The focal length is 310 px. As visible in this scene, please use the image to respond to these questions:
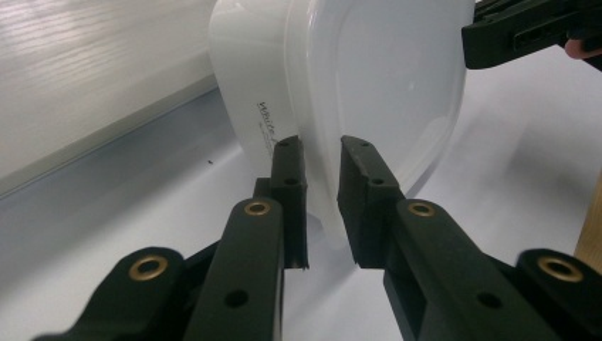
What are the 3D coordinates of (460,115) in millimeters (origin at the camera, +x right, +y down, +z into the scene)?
(132, -45, 254)

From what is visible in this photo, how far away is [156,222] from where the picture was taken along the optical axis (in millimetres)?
156

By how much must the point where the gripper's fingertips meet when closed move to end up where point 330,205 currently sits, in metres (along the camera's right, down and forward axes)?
(0.002, 0.012, 0.015)

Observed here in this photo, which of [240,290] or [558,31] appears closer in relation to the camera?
[240,290]

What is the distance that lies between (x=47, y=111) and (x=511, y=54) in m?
0.237

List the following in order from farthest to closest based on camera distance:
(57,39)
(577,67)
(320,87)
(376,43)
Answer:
(577,67) → (57,39) → (376,43) → (320,87)

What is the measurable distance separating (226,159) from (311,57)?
0.100 metres

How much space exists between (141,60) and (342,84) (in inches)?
5.44

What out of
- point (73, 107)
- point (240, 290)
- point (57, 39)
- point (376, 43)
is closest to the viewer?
point (240, 290)

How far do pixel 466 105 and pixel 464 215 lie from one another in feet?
0.364

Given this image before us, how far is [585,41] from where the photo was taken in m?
0.155

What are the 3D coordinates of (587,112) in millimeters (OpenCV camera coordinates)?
(275, -56, 295)

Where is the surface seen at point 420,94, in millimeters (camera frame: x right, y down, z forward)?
(66, -42, 169)

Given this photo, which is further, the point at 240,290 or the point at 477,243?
the point at 477,243

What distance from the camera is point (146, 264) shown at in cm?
6.1

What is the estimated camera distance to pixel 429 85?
0.170 meters

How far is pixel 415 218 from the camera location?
7.2 cm

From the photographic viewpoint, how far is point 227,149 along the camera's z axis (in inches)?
7.38

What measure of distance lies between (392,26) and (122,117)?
0.474 feet

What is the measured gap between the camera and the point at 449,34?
158 mm

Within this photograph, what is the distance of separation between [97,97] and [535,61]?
405 millimetres

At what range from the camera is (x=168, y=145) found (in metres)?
0.180

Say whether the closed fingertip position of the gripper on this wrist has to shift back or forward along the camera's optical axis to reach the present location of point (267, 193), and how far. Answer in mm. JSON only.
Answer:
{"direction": "back", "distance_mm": 25}

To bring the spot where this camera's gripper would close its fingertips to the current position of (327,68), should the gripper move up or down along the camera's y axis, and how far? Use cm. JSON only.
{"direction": "up", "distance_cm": 3.7}

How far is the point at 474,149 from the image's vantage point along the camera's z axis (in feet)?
0.772

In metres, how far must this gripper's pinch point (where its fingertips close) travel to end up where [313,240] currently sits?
0.068
